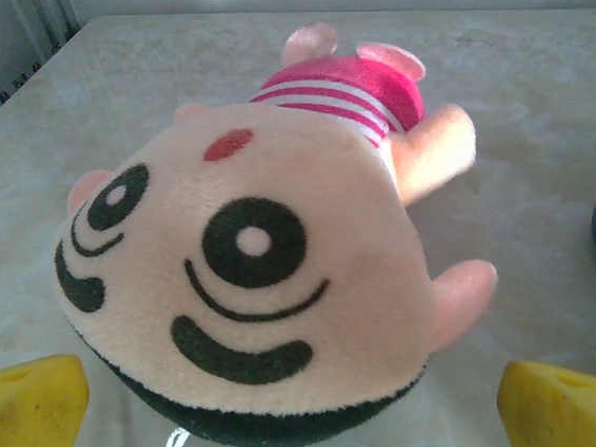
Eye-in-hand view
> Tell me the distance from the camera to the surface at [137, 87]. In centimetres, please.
about 31.6 centimeters
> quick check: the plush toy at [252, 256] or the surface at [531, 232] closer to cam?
the plush toy at [252, 256]
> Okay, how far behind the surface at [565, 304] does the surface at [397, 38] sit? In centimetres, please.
about 17.3 centimeters
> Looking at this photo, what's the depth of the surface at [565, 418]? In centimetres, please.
about 7.4 centimeters
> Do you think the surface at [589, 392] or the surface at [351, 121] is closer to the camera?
the surface at [589, 392]
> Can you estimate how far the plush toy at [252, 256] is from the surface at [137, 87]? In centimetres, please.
about 27.4 centimeters
